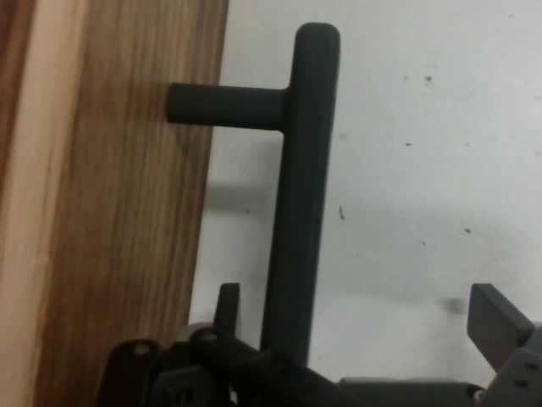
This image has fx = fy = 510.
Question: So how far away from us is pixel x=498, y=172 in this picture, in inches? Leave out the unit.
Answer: 8.6

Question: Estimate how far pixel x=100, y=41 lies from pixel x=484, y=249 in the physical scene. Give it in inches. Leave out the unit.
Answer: 6.6

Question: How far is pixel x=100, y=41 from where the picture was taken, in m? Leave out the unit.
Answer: 0.134

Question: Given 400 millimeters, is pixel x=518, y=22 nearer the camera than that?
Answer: Yes

